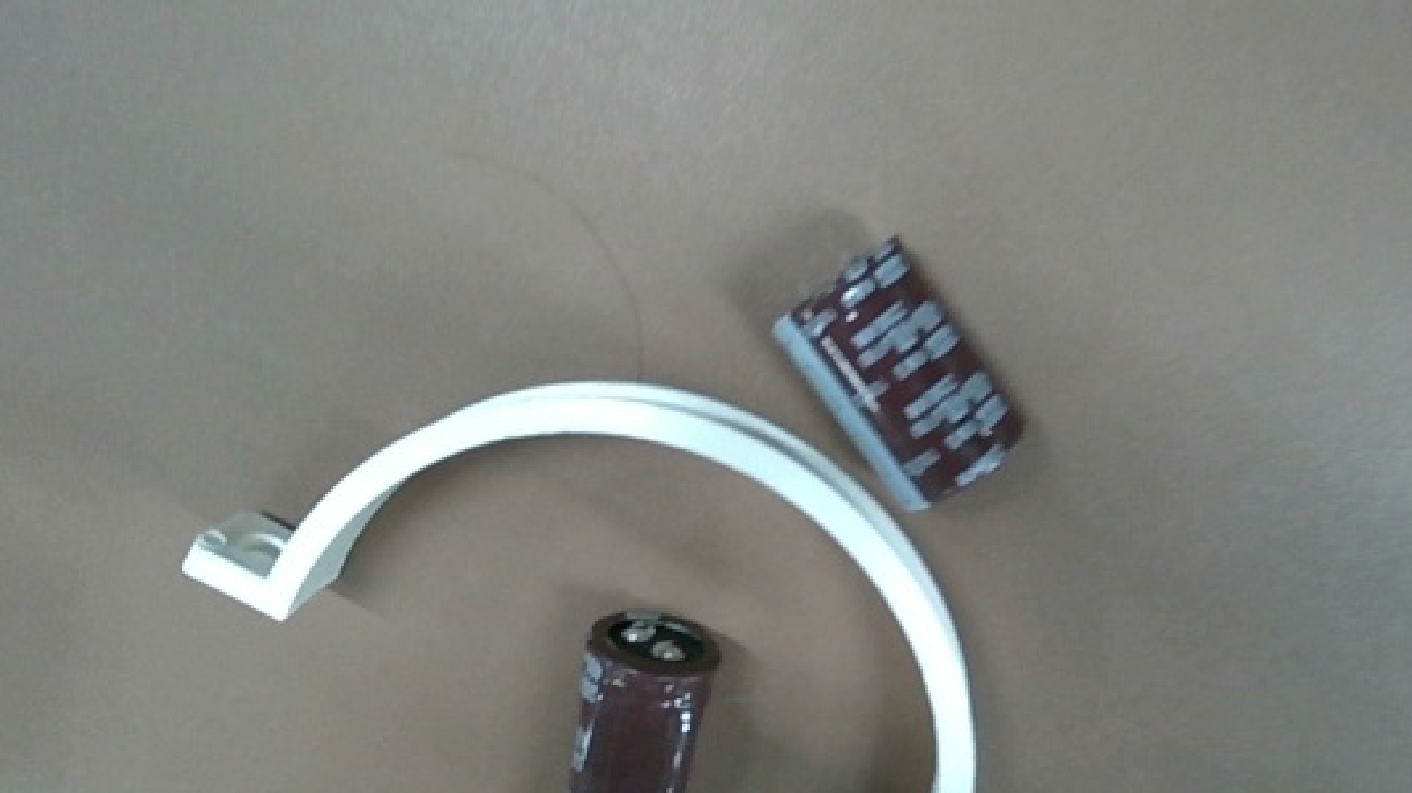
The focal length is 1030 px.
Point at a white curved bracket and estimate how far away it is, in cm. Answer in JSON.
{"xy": [263, 561], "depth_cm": 22.7}
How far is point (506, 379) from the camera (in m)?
0.23
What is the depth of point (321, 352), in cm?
23.0
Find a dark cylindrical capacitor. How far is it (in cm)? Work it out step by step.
Position in the image: (649, 664)
Opposite edges: (576, 753), (688, 773)
Size in the image = sqrt((688 - 576)**2 + (773 - 753)**2) = 114 px
True size ~ 2.4 cm
Depth = focal length * true size / size in the image = 1030 * 2.4 / 114 = 21.7 cm
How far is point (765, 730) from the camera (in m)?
0.24
